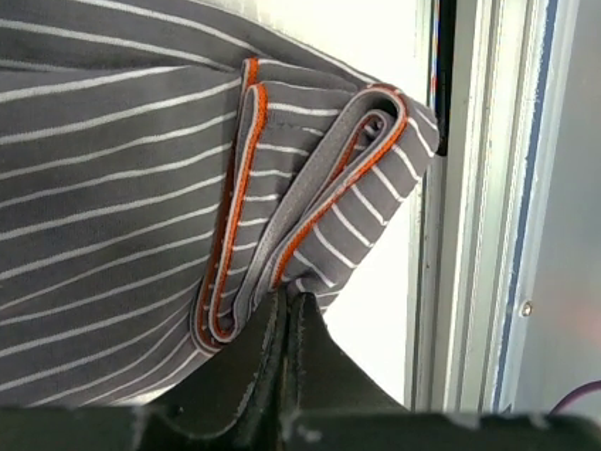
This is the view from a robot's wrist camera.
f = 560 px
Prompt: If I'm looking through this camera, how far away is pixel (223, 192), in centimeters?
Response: About 13.9 cm.

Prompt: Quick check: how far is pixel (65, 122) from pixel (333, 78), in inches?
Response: About 2.8 in.

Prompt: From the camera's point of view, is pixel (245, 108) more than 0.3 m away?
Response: No.

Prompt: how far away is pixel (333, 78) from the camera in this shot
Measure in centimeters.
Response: About 14.7 cm.

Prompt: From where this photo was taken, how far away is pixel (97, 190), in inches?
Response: About 4.6 in.

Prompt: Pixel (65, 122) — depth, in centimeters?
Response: About 10.6 cm.

